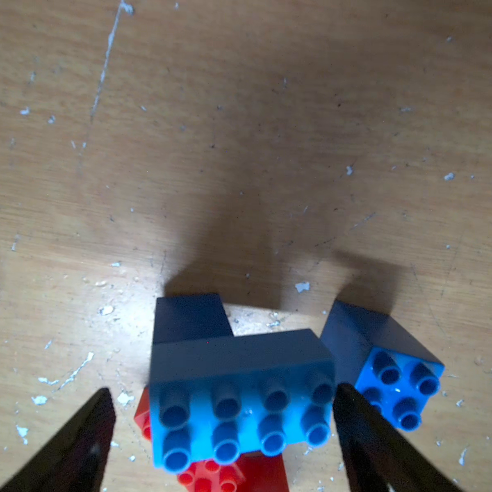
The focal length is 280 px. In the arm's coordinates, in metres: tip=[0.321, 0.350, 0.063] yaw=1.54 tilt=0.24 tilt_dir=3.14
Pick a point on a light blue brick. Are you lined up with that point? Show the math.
Light blue brick: pixel (240, 409)
Spot straight below the gripper: (219, 401)
Error right in the image ~ 0.006 m
Error up in the image ~ 0.013 m, after correcting for the viewing angle (in raw pixels, the point is below the landing spot)
Image right, in the arm's axes = (cos(yaw), sin(yaw)) = (cos(1.54), sin(1.54)) = (0.031, 1.000)
Image up, in the arm's axes = (-sin(yaw), cos(yaw)) = (-1.000, 0.031)
Move = error right * image right + error up * image up = 0.006 * (0.031, 1.000) + 0.013 * (-1.000, 0.031) = (-0.013, 0.006) m
Target = tip + move = (0.321, 0.350) + (-0.013, 0.006) = (0.308, 0.356) m
Distance to move = sqrt((-0.013)**2 + 0.006**2) = 0.014 m
Lined up (within 0.02 m)? 0.014 < 0.02, so yes
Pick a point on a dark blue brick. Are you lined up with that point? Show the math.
Dark blue brick: pixel (187, 317)
Spot straight below the gripper: (219, 401)
Error right in the image ~ -0.014 m
Error up in the image ~ 0.016 m
Image right, in the arm's axes = (cos(yaw), sin(yaw)) = (cos(1.54), sin(1.54)) = (0.031, 1.000)
Image up, in the arm's axes = (-sin(yaw), cos(yaw)) = (-1.000, 0.031)
Move = error right * image right + error up * image up = -0.014 * (0.031, 1.000) + 0.016 * (-1.000, 0.031) = (-0.016, -0.014) m
Target = tip + move = (0.321, 0.350) + (-0.016, -0.014) = (0.305, 0.336) m
Distance to move = sqrt((-0.016)**2 + (-0.014)**2) = 0.021 m
Lined up (within 0.02 m)? 0.021 >= 0.02, so no
